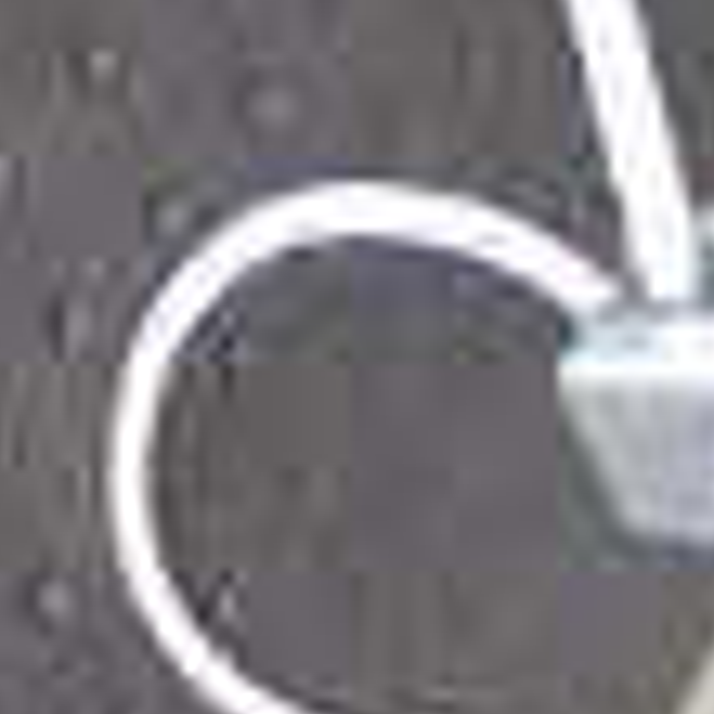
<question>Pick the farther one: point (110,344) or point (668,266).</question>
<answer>I'd go with point (110,344).</answer>
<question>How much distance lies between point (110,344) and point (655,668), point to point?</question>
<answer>Best guess: 159mm.</answer>
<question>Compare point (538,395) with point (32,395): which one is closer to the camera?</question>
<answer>That's point (32,395).</answer>
